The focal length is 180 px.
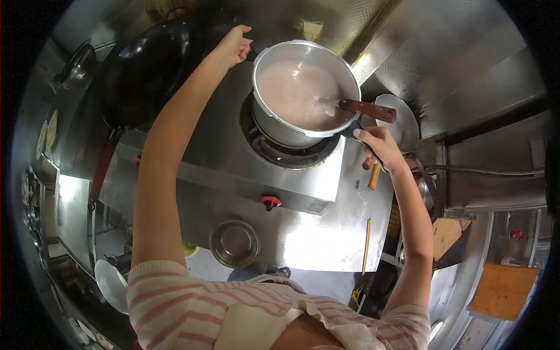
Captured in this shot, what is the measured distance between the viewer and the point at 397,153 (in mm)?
299

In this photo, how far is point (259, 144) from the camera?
45.1 centimetres

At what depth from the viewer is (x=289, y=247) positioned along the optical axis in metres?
0.617

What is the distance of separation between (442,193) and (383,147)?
0.455 m

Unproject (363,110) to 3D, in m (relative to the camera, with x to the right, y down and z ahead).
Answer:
(0.150, -0.126, 0.305)

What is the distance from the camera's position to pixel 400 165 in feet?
0.986

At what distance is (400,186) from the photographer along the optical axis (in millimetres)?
311

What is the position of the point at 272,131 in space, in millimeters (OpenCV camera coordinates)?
(-30, -104, 415)

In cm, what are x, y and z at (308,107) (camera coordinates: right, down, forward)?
(5.2, -15.4, 38.4)

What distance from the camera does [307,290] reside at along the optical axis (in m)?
1.251

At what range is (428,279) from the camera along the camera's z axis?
216 millimetres

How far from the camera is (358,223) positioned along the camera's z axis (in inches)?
25.35

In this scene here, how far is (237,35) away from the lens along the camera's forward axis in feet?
0.817
